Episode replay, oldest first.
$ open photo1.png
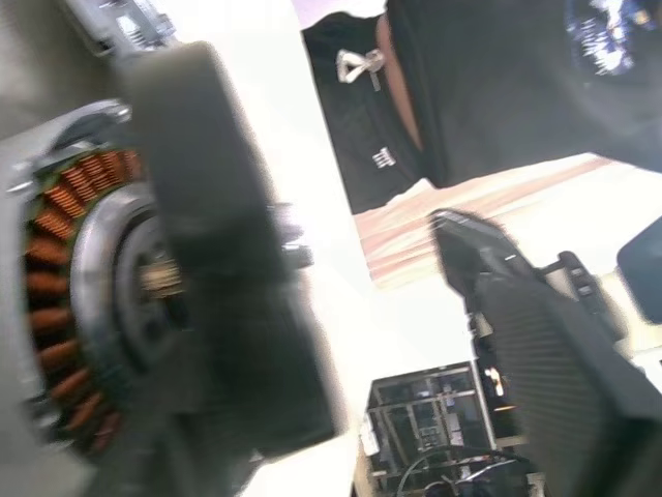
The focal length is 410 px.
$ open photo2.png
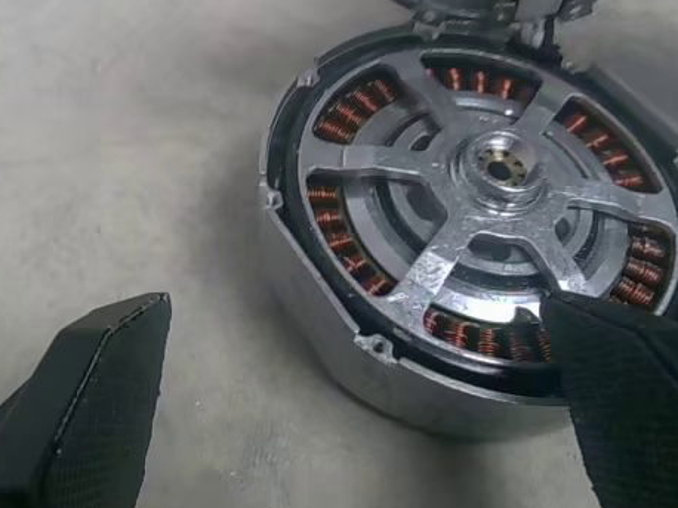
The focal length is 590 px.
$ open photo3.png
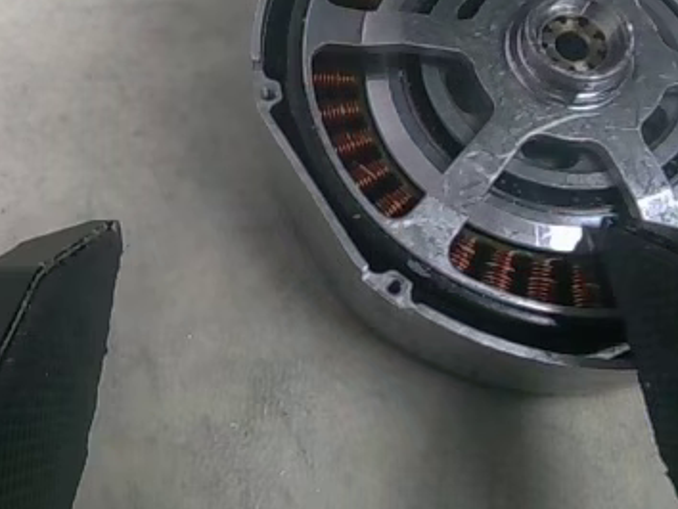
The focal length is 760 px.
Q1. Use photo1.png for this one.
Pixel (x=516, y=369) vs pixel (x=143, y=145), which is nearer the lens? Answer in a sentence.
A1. That would be pixel (x=143, y=145).

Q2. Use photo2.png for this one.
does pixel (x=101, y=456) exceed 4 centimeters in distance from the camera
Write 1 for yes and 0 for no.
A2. 1

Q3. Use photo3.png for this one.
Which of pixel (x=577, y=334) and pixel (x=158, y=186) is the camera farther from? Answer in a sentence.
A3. Pixel (x=158, y=186) is the farther one.

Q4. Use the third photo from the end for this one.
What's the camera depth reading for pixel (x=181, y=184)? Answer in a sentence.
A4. It's about 6.4 centimeters away.

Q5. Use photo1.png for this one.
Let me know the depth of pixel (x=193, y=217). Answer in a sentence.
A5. I'd estimate 6.4 centimeters.

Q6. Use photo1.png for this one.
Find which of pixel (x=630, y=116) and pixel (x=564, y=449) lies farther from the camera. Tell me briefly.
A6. Pixel (x=630, y=116).

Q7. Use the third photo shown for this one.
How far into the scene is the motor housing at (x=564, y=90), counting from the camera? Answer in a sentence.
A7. The motor housing at (x=564, y=90) sits about 10.8 centimeters away.

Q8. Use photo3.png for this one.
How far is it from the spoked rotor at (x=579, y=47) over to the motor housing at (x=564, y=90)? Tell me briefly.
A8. About 0.8 centimeters apart.

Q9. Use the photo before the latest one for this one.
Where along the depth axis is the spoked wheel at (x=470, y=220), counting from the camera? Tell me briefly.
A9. Estimated at 11.6 centimeters.

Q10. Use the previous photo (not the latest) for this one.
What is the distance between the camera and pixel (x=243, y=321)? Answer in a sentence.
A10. The depth is 12.1 centimeters.

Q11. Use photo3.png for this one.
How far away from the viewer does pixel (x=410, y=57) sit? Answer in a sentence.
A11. It's roughly 11.2 centimeters from the lens.

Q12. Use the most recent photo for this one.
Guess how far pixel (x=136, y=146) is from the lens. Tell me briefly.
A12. 12.9 centimeters, roughly.

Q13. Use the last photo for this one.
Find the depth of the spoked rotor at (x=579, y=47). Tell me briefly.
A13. About 11.0 centimeters from the camera.

